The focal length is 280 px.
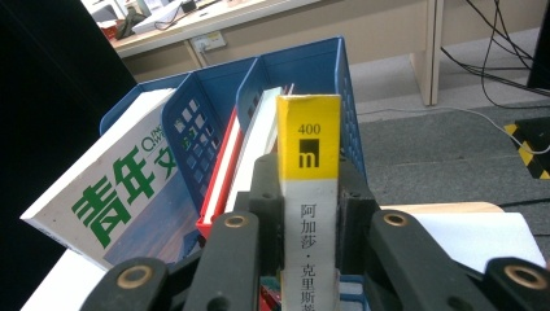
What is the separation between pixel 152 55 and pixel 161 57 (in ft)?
0.174

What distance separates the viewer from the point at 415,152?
1.355 meters

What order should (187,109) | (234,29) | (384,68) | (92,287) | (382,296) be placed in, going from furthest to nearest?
(384,68), (234,29), (92,287), (187,109), (382,296)

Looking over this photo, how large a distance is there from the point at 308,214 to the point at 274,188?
0.012m

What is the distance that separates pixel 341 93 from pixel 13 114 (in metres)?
1.492

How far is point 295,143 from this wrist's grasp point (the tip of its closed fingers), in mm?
38

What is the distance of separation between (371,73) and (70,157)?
1884 mm

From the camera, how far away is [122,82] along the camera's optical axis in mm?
1408

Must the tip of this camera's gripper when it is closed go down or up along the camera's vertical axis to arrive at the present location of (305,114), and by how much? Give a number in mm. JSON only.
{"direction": "up", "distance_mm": 17}

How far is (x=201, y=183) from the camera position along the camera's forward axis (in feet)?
1.028

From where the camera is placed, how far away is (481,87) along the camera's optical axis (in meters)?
1.533

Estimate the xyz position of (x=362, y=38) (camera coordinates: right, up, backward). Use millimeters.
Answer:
(430, 579, -1374)

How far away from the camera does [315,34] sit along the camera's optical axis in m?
1.394

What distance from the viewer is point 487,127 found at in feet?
4.348

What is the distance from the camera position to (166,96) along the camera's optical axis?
31.8 cm

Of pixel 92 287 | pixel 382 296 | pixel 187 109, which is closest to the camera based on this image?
pixel 382 296

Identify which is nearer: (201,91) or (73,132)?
(201,91)

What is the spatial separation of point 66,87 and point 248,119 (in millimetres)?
1492

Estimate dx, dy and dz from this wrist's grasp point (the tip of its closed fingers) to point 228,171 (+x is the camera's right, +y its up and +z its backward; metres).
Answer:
(-0.043, -0.005, -0.096)

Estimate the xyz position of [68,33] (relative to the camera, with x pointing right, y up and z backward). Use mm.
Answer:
(-901, 538, -1219)

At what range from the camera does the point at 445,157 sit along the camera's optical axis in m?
1.277

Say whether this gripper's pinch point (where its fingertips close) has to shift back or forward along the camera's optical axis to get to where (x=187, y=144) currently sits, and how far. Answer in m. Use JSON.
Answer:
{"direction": "forward", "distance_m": 0.184}

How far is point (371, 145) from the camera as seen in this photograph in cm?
147.2

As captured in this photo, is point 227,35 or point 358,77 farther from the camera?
point 358,77

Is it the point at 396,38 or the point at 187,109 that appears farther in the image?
the point at 396,38

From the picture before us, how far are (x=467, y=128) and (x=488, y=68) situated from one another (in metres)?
0.563

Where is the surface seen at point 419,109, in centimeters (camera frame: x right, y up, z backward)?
(80.5, 26.0, -155.9)
